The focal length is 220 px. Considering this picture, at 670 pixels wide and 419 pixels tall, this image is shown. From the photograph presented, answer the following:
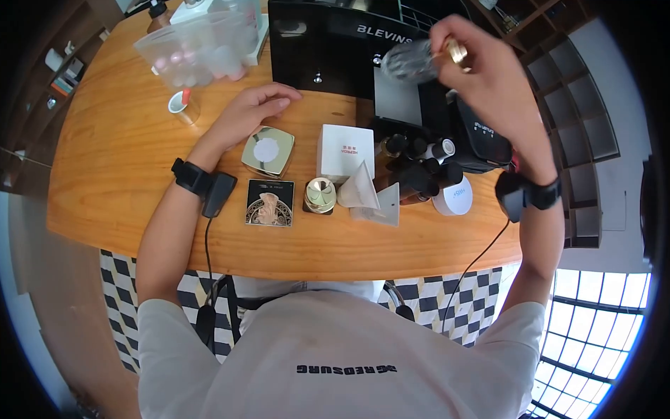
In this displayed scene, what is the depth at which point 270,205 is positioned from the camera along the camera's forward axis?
30.3 cm

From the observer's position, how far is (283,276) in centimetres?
32.2

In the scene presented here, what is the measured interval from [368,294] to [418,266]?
189 mm

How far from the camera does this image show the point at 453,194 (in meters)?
0.345

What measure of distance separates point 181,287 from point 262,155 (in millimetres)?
1110

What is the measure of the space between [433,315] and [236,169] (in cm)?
140.6

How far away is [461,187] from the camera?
0.353m

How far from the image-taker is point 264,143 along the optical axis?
0.282 metres

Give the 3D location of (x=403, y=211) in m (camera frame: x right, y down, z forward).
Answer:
(0.118, 0.004, 0.364)

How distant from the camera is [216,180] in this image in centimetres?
26.9

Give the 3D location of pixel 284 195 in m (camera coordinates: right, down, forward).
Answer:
(-0.074, -0.021, 0.310)

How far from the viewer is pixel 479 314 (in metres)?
1.299

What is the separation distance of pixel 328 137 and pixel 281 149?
6.6 centimetres

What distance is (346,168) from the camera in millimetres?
277

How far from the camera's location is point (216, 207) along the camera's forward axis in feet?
0.918

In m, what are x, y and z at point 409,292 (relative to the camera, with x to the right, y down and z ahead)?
(0.449, 0.488, 1.172)
